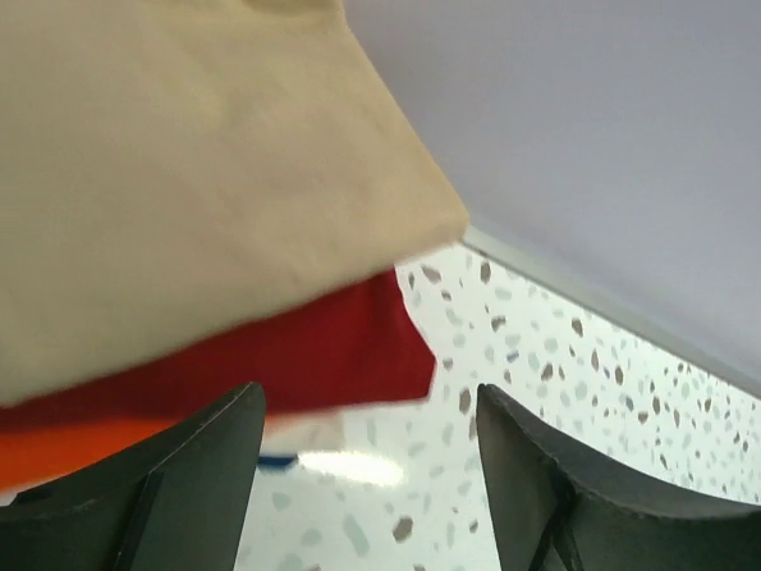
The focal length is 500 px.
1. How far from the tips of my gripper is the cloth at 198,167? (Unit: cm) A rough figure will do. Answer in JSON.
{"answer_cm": 13}
